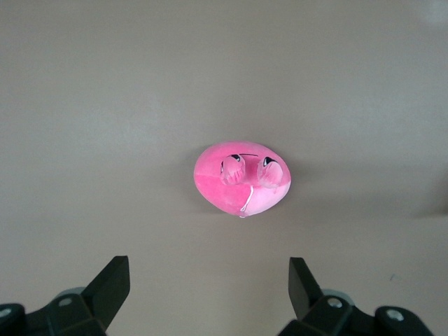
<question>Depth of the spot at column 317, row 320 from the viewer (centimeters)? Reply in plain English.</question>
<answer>The distance between the lens and the spot at column 317, row 320 is 9.5 cm.</answer>
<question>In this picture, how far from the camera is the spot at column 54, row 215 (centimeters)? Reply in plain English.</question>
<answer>The distance between the lens and the spot at column 54, row 215 is 62.3 cm.</answer>
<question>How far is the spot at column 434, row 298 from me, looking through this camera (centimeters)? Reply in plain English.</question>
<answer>The distance from the camera to the spot at column 434, row 298 is 63.6 cm.</answer>
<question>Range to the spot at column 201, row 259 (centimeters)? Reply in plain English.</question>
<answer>The picture puts the spot at column 201, row 259 at a depth of 63.2 cm.</answer>
